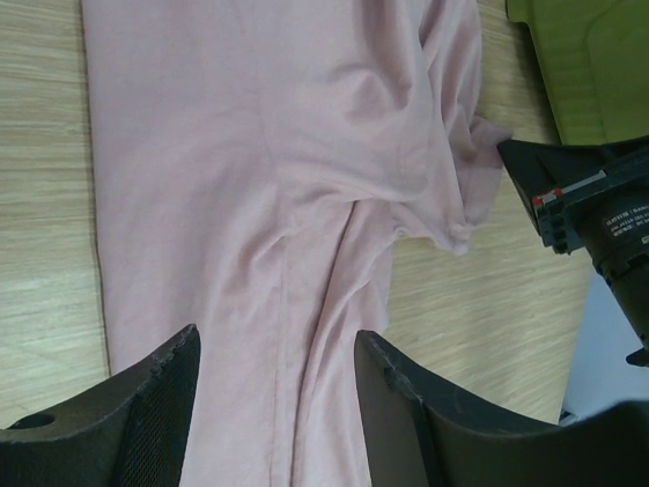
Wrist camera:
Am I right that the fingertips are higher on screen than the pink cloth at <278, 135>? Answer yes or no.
No
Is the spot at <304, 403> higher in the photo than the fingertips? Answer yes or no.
No
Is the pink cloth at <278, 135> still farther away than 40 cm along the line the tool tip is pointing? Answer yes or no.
No
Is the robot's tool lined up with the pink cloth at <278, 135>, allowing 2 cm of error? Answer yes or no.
No
